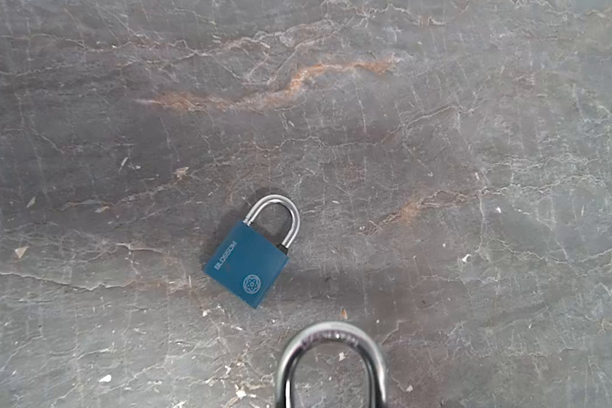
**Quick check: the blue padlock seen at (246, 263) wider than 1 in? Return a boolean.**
true

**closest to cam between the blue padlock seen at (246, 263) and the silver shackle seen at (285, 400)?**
It's the silver shackle.

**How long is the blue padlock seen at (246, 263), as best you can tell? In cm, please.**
Best guess, 6.2 cm.

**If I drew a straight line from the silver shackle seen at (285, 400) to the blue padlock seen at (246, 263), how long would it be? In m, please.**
About 0.136 m apart.

